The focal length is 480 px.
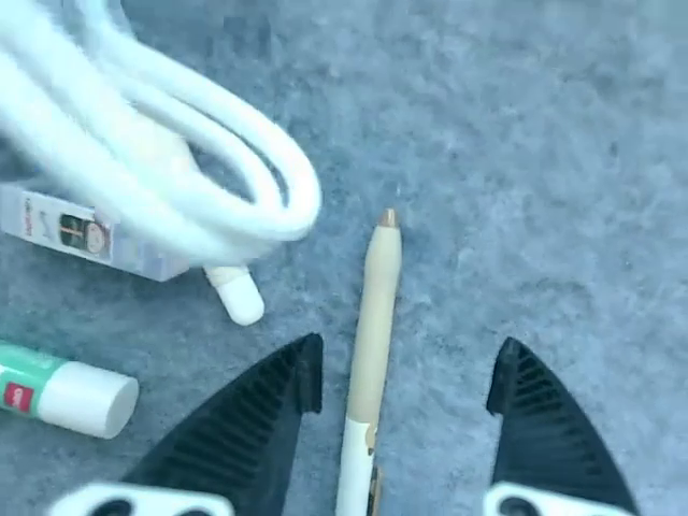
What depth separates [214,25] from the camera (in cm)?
15.0

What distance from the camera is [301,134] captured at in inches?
5.98

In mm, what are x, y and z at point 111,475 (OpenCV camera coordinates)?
(-86, 76, 171)

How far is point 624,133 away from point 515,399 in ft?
0.302

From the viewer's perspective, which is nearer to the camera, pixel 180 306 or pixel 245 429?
pixel 245 429

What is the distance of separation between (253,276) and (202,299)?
0.062 ft

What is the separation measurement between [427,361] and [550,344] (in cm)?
3.9

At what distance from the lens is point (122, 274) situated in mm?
161

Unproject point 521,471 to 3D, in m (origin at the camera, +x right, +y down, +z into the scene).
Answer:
(0.028, 0.036, 0.083)

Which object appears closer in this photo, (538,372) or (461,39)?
(538,372)

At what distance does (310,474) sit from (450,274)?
0.275ft

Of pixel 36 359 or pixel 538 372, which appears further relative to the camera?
pixel 36 359

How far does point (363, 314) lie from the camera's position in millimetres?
153

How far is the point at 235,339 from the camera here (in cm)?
16.2

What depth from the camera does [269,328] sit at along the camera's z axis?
161mm

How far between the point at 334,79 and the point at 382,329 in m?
0.079

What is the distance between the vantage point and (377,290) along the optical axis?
0.492 feet

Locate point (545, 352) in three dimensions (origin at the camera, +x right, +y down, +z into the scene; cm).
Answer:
(6.0, 3.0, 15.4)

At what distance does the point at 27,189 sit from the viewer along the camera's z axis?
148 millimetres

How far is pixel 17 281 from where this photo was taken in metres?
0.164

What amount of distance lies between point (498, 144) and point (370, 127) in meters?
0.039
